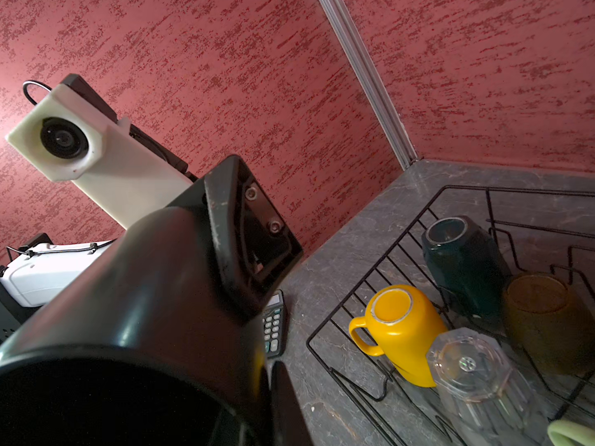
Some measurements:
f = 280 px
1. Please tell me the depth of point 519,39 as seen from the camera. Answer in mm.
approx. 473 millimetres
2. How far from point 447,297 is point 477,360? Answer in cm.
approx. 13.4 centimetres
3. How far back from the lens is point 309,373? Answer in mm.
approx. 512 millimetres
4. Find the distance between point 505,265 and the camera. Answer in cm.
approx. 39.0 centimetres
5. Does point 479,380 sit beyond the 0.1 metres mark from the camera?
yep
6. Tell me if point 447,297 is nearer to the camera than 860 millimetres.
yep
